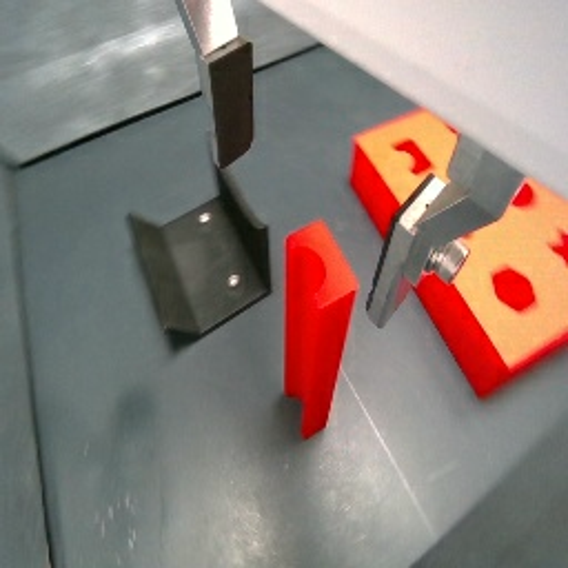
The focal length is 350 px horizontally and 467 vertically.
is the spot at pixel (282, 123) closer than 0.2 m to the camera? No
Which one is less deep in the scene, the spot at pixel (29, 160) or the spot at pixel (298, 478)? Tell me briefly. Should be the spot at pixel (298, 478).
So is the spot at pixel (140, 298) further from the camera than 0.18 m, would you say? Yes
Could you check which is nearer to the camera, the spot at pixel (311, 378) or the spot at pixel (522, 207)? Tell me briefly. That would be the spot at pixel (311, 378).
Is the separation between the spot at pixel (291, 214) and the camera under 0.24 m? No
